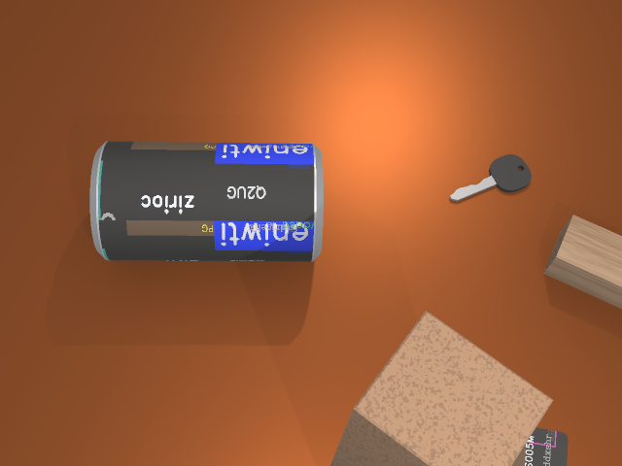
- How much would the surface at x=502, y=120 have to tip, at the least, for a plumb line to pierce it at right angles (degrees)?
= 0
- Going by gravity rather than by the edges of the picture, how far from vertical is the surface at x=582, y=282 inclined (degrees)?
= 0
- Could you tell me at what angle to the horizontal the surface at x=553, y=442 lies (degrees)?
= 0
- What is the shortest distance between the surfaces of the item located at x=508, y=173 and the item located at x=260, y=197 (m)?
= 0.082
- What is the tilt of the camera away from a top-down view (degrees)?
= 25
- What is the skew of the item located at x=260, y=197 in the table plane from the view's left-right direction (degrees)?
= 1
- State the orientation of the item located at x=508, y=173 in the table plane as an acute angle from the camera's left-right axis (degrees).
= 25
